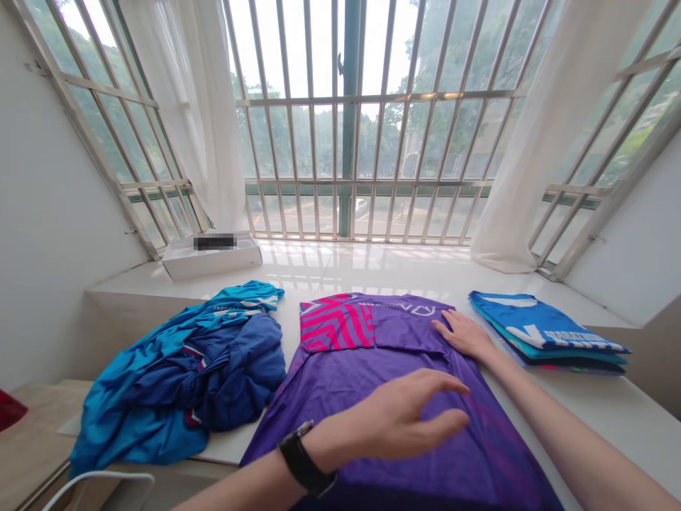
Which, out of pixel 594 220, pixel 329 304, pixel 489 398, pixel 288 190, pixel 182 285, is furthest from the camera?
pixel 288 190

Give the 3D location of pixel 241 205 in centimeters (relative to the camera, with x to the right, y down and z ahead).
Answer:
(-54.6, -36.7, 119.5)

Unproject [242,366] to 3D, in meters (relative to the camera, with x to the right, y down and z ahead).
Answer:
(-0.159, 0.236, 0.354)

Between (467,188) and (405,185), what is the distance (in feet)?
1.028

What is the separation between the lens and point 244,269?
1.025 m

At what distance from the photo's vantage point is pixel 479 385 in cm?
38.2

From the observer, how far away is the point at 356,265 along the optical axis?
1.411 meters

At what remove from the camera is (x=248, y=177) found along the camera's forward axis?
1106mm

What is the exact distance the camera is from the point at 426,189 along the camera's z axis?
3.562 feet

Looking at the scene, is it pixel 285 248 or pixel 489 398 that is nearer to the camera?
pixel 489 398

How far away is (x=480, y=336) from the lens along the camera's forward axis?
1.499 ft

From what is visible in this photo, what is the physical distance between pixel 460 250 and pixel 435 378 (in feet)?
3.502

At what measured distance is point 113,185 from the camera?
0.829 meters

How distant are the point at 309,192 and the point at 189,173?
64.2cm

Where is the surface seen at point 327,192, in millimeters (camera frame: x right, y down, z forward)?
(-68, -438, 1149)

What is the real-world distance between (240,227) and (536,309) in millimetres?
1360

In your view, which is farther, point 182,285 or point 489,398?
point 182,285

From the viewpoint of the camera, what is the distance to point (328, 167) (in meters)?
1.154

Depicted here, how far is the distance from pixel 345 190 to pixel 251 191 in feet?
1.705

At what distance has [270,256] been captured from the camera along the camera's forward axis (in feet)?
4.818

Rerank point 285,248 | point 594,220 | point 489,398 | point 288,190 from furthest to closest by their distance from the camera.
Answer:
1. point 285,248
2. point 288,190
3. point 594,220
4. point 489,398

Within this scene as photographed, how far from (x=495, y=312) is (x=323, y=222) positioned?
96.2 centimetres
